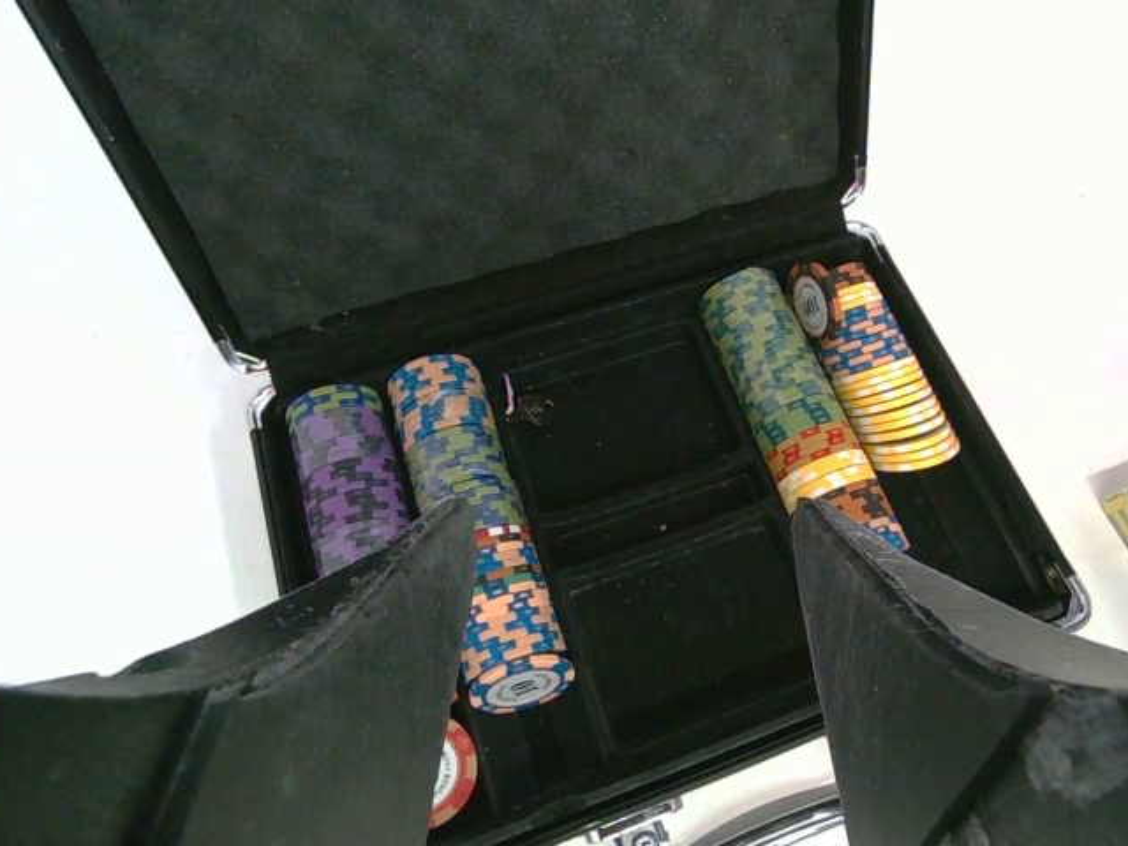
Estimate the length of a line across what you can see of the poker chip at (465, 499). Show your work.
Actual span ≈ 14.8 cm
Edge pixels: (423, 357), (528, 708)
Apparent span = √((528 − 423)² + (708 − 357)²) = 366 px
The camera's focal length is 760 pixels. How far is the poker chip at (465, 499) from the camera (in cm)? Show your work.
Distance = focal length × actual span / apparent span = 760 × 14.8 / 366 = 30.7 cm
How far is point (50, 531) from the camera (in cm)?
33.0
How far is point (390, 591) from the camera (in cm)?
9.8
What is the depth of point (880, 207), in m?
0.418
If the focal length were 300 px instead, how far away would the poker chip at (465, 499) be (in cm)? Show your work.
Distance = focal length × actual span / apparent span = 300 × 14.8 / 366 = 12.1 cm
